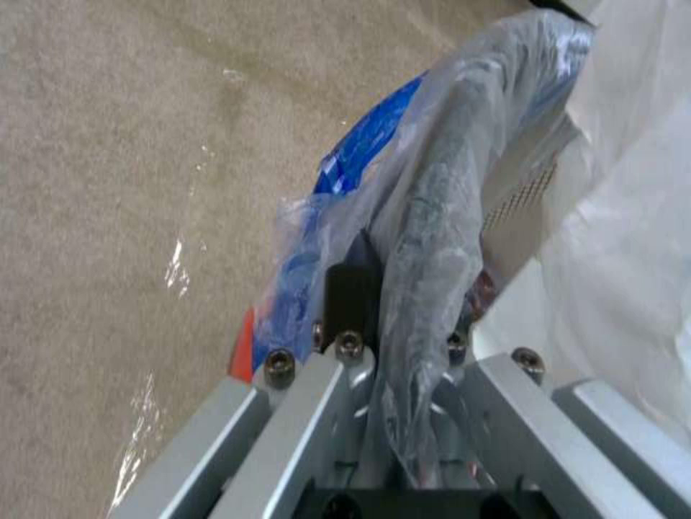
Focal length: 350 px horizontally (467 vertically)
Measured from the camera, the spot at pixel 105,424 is 42.0 centimetres away.
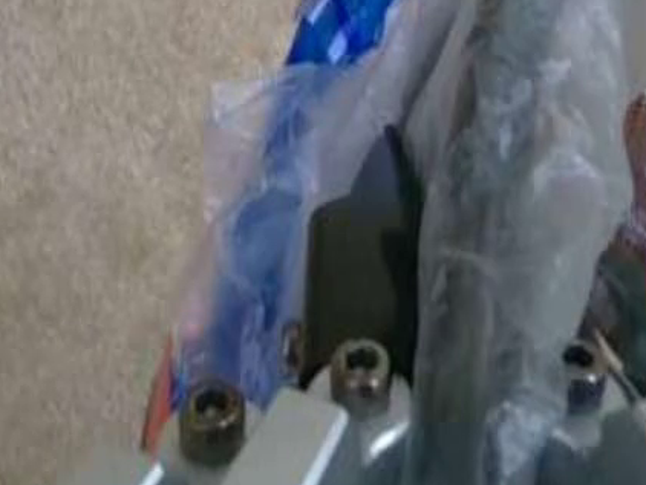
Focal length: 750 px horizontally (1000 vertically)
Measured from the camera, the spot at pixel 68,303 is 52.4 centimetres away.
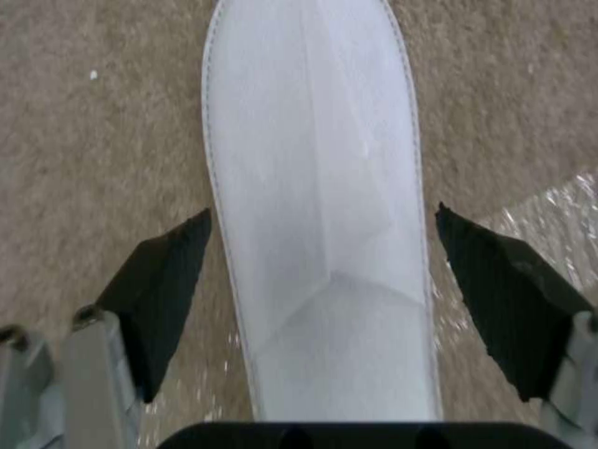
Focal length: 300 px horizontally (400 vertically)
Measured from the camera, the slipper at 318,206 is 16.4 centimetres away.
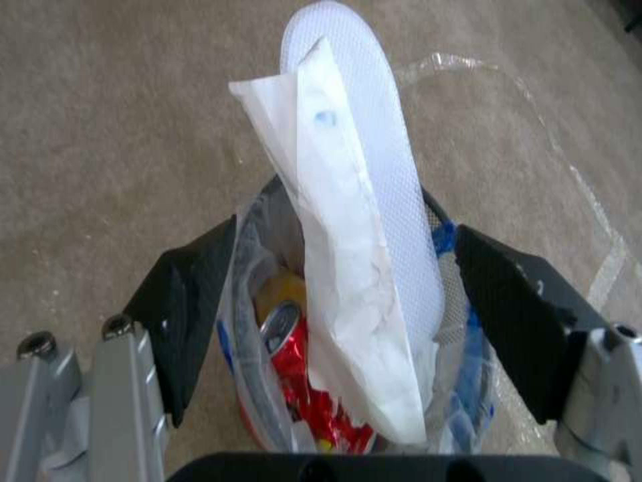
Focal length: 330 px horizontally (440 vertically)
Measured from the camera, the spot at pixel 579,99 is 113.0 centimetres away.
